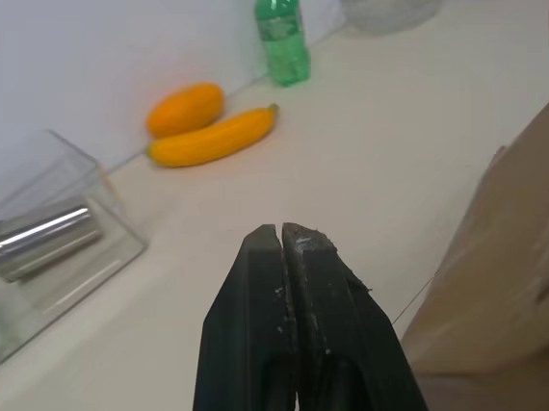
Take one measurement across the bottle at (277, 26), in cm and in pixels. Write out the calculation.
Actual size ≈ 5.9 cm
Edges: (259, 30), (302, 22)
Size in pixels = √((302 - 259)² + (30 - 22)²) = 44 px
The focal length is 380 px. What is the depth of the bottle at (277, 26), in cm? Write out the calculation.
Depth = focal length × actual size / size in pixels = 380 × 5.9 / 44 = 51.0 cm
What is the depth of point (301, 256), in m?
0.07
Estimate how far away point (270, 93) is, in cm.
56.0
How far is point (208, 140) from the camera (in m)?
0.45
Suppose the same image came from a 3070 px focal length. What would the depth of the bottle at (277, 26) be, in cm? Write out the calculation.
Depth = focal length × actual size / size in pixels = 3070 × 5.9 / 44 = 411.7 cm
